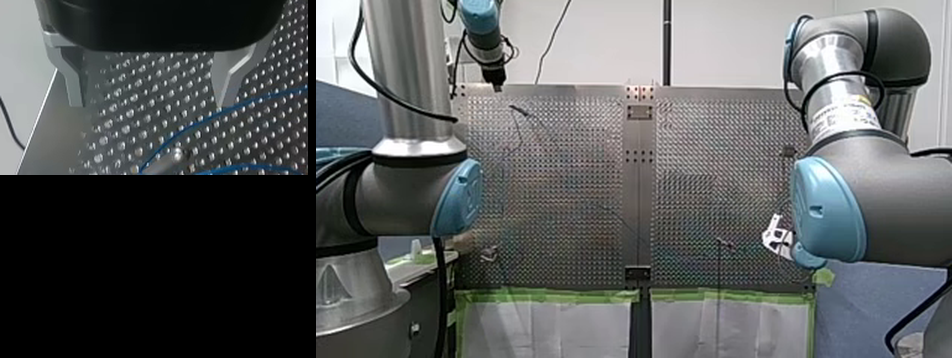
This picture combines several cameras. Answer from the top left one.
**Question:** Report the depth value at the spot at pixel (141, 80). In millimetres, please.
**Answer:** It's about 440 millimetres away.

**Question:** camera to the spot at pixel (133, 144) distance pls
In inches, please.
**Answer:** It's roughly 16.0 inches from the lens.

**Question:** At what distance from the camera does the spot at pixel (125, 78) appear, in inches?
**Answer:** Approximately 17.1 inches.

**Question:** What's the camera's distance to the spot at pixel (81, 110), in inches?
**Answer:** About 15.9 inches from the camera.

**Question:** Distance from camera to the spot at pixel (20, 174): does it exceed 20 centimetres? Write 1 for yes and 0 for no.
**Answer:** 1

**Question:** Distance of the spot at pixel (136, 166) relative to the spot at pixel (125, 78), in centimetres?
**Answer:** Somewhere around 10.2 centimetres.

